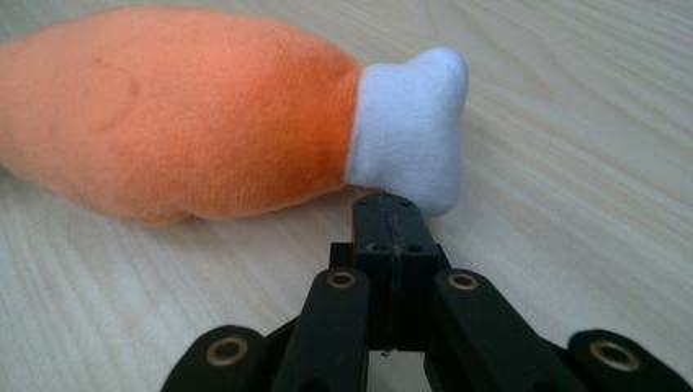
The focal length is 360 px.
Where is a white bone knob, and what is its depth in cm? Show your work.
Position in the image: (414, 123)
Opposite edges: (356, 116), (460, 134)
Apparent size = √((460 − 356)² + (134 − 116)²) = 106 px
Actual size ≈ 2.9 cm
Distance from the camera = focal length × actual size / apparent size = 360 × 2.9 / 106 = 9.8 cm
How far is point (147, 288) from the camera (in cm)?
11.7
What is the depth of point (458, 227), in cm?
12.0
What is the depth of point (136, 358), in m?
0.11
